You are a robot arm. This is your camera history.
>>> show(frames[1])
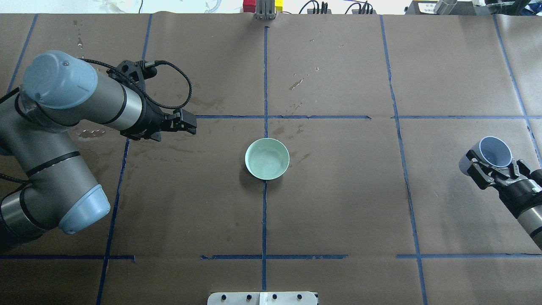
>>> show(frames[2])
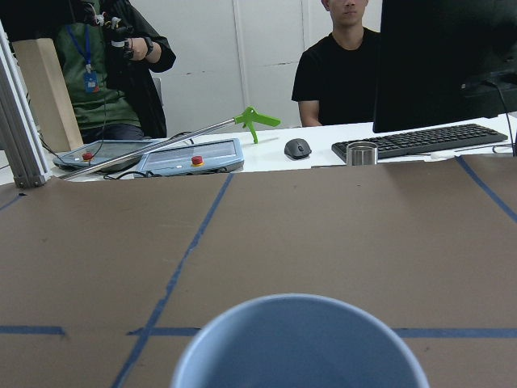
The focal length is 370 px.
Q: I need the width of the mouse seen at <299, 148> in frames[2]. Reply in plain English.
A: I'd put it at 7.5 centimetres.
